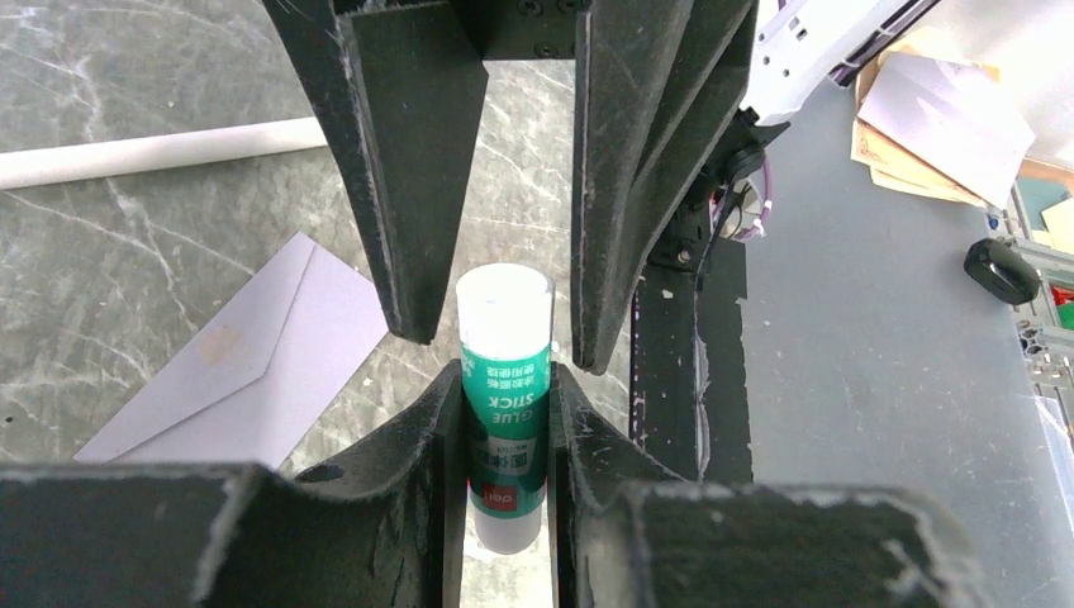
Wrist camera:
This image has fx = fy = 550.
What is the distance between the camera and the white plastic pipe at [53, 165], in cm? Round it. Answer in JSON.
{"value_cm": 41}
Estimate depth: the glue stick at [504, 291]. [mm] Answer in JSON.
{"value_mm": 107}
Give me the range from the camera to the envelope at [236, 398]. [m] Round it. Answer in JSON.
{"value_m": 0.40}
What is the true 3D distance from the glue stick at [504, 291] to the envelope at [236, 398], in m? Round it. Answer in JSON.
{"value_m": 0.37}
